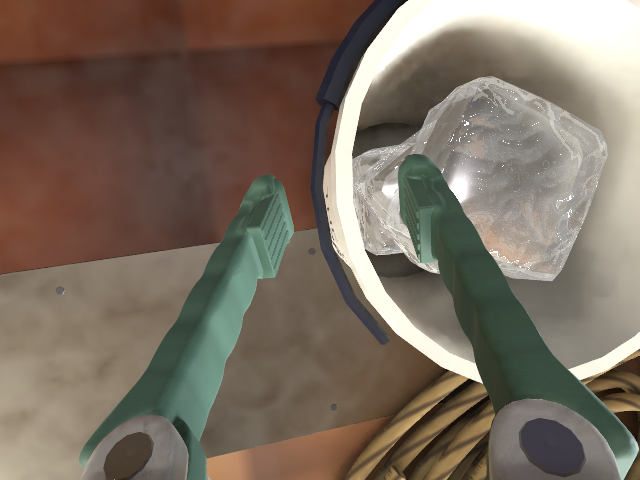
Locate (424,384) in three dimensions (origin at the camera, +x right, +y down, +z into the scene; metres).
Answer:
(0.145, 0.200, 0.527)

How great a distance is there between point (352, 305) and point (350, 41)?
16.2 cm

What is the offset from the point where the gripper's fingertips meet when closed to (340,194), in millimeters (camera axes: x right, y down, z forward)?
(1, -8, 47)

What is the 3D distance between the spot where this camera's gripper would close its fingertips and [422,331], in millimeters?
119

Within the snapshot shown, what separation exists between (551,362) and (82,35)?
54.8 cm

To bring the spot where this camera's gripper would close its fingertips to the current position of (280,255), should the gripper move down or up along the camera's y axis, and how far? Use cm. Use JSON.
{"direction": "down", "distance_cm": 2.5}

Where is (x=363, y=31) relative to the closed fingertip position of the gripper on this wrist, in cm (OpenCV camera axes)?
(1.5, -10.6, 5.3)

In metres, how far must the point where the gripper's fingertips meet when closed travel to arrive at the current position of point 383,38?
0.11

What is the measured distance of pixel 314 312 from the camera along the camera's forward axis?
0.50 meters

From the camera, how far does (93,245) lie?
44.9 cm

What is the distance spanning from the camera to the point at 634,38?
0.27 meters

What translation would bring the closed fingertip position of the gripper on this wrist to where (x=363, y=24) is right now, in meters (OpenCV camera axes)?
(0.015, -0.110, 0.052)

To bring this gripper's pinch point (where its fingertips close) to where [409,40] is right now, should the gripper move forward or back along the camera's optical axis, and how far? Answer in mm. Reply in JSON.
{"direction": "forward", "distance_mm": 91}

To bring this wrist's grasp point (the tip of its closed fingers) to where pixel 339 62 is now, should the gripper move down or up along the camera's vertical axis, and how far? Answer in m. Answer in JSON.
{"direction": "up", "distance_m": 0.087}

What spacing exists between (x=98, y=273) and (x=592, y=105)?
1.748ft

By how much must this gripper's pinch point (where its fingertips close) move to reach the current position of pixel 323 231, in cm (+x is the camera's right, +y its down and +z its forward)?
(-0.8, 1.3, 6.2)

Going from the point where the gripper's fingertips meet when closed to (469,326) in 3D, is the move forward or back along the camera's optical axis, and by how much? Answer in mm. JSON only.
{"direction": "back", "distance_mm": 69}

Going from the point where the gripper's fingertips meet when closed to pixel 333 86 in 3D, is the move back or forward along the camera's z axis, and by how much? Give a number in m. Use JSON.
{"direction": "forward", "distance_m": 0.052}

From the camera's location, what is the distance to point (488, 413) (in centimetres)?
50.4

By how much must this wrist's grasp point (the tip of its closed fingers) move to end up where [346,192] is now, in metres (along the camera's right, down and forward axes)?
(0.005, -0.009, 0.047)
